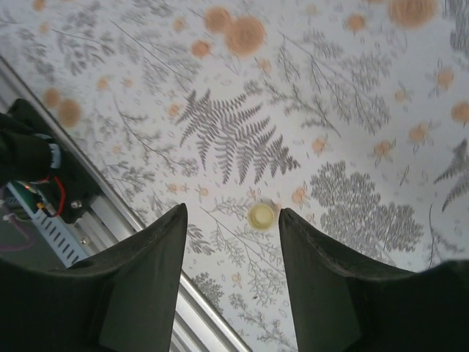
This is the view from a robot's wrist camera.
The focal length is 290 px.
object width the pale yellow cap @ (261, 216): 1.2 inches
